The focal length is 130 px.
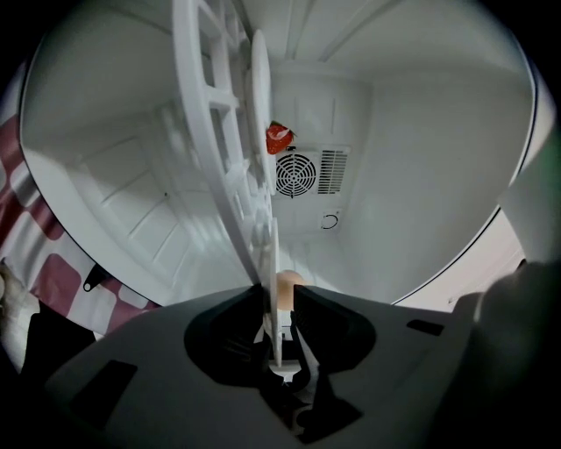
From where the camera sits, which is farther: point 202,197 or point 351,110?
point 202,197

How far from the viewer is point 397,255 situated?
147mm

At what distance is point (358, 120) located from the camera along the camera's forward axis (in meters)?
0.164

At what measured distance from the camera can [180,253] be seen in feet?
0.809

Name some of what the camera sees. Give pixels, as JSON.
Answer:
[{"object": "plate", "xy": [273, 319]}, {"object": "shelf", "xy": [209, 131]}]

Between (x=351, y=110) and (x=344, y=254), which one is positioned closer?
(x=351, y=110)

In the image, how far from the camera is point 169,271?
20.9 centimetres

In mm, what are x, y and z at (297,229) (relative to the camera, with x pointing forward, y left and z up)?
(322, -43, -17)

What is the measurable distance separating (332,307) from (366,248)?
207 millimetres

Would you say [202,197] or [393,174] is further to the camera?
[202,197]

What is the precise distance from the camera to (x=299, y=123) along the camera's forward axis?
17.3cm

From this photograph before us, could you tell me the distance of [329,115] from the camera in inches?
6.44

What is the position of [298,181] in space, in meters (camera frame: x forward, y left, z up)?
(0.229, -0.033, 0.072)

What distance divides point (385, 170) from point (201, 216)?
369 mm

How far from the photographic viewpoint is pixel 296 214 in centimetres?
29.1

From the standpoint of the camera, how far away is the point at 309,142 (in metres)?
0.193

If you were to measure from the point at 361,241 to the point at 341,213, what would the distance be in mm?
83
